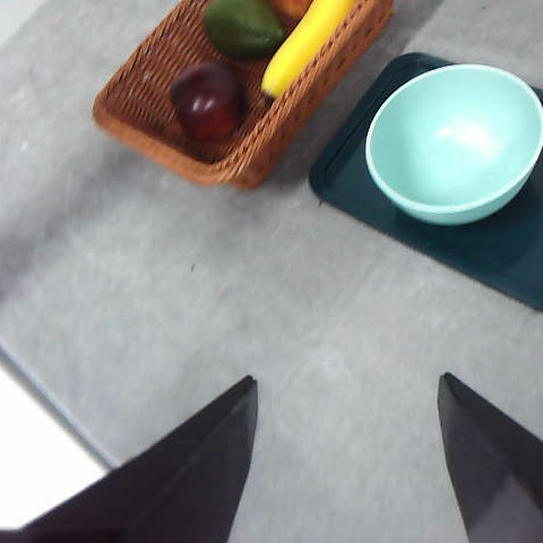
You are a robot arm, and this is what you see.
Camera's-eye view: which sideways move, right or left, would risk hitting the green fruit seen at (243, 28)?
left

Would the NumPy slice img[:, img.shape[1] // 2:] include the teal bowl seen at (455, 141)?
yes

